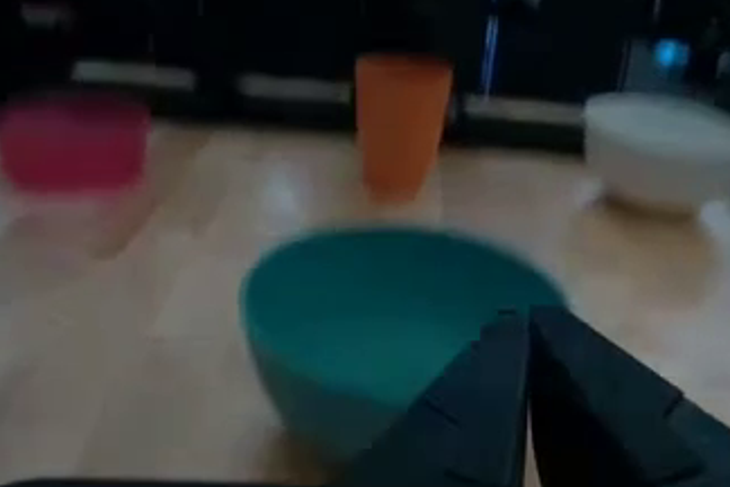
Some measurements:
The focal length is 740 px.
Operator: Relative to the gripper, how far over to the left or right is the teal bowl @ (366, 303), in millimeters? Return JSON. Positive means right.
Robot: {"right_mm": -51}
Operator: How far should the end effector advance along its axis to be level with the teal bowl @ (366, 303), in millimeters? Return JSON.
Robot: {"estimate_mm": 224}
